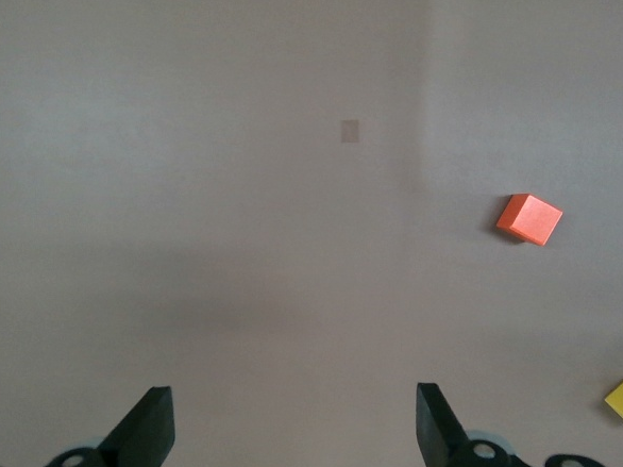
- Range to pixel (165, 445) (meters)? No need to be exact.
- It's roughly 0.14 m from the lens.
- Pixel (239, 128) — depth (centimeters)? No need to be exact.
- It's 56 cm away.
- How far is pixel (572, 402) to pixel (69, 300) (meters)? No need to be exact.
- Just about 0.73 m.
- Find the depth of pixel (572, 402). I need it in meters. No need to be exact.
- 0.56 m.
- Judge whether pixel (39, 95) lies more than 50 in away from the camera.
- Nope.
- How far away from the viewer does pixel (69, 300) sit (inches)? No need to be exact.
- Its depth is about 23 in.
